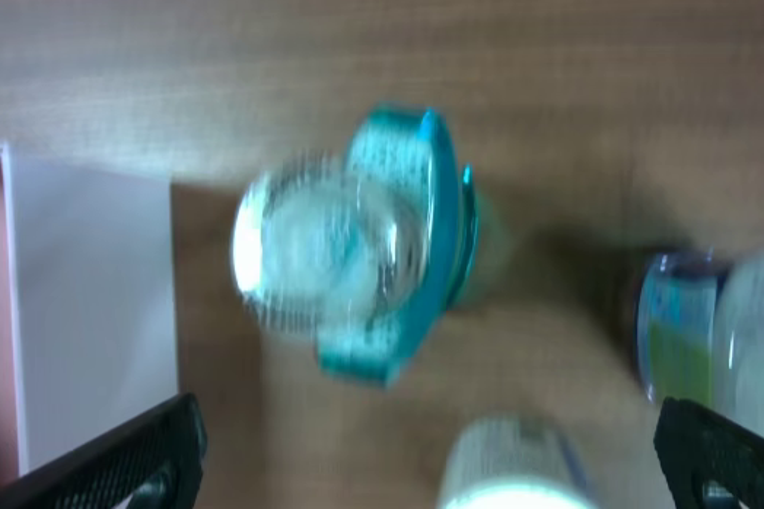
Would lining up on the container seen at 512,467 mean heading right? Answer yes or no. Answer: yes
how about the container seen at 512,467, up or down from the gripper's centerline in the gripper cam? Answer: down
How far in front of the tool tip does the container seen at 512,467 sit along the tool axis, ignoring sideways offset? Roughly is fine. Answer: ~7cm
